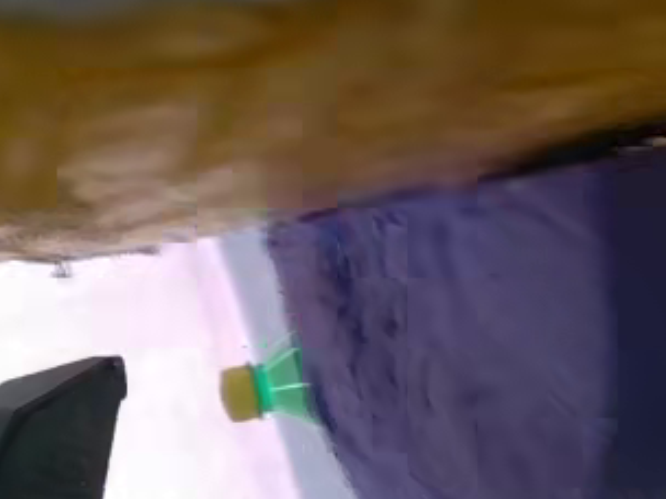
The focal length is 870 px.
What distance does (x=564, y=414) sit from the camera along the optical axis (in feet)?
0.234

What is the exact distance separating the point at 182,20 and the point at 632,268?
3.6 cm

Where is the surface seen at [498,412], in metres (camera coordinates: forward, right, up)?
(0.079, 0.015, -0.015)

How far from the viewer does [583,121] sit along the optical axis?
0.210 feet

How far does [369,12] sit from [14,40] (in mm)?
21

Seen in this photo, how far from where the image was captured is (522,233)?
6.9 centimetres

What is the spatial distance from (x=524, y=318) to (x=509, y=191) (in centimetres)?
1.1

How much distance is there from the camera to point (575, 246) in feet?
0.210

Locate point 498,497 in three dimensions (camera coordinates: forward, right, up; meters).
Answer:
(0.086, 0.017, -0.025)

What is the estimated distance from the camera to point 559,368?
0.070 m

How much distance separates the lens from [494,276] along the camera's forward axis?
0.242 feet

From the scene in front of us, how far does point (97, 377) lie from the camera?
0.340 ft

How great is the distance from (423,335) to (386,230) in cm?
1.2

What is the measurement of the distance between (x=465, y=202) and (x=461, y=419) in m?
0.024

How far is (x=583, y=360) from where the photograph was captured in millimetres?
68

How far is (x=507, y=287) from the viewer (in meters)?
0.073

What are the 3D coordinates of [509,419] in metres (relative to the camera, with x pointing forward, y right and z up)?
(0.078, 0.016, -0.016)
